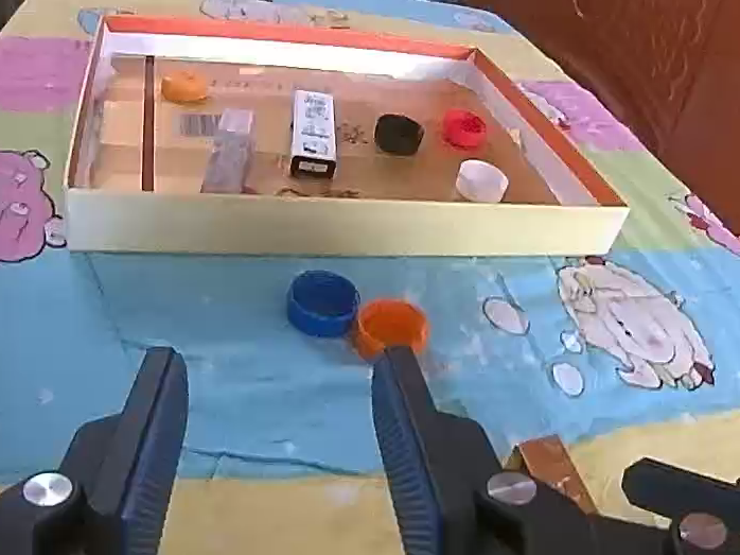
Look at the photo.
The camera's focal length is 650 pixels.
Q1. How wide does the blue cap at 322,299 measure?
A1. Around 30 millimetres.

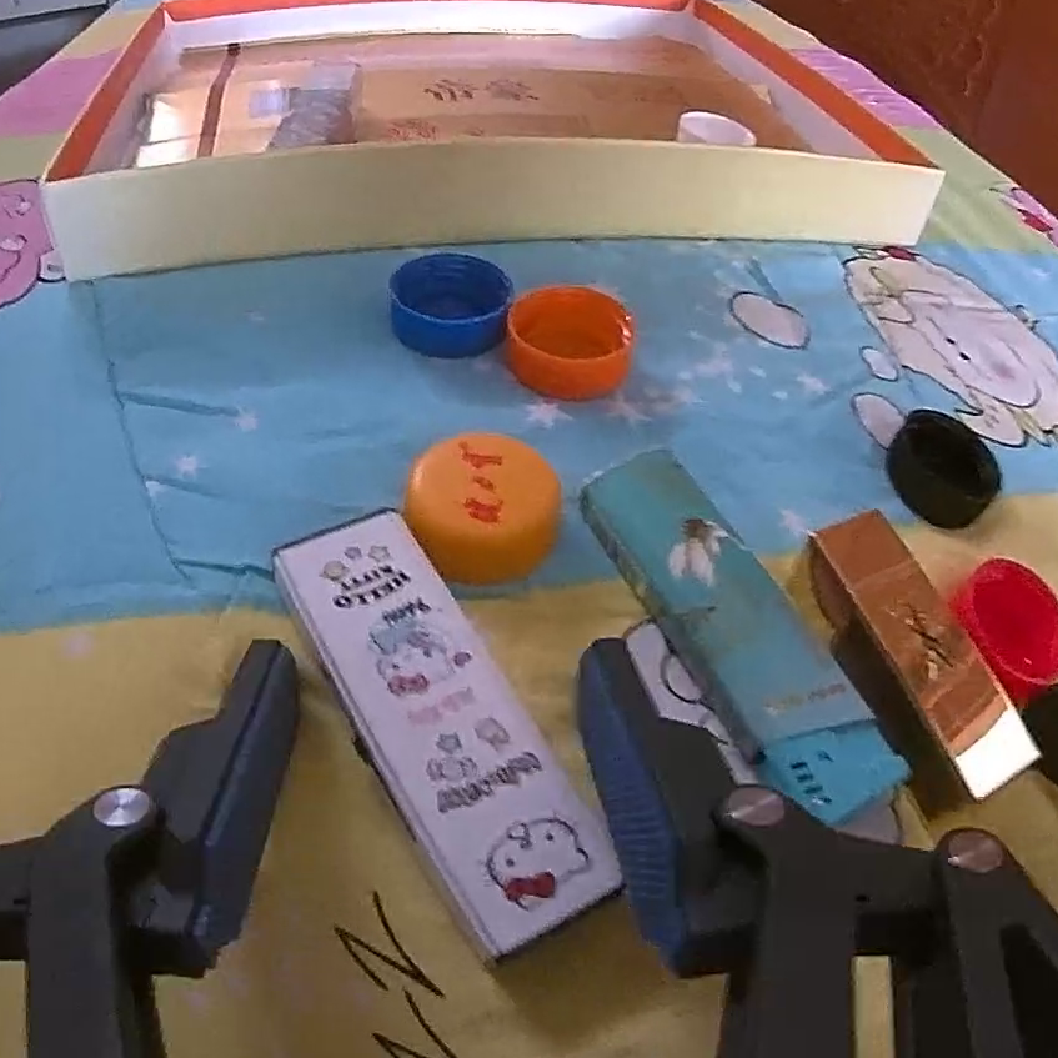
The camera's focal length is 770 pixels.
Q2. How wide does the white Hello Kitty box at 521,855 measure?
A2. Around 24 millimetres.

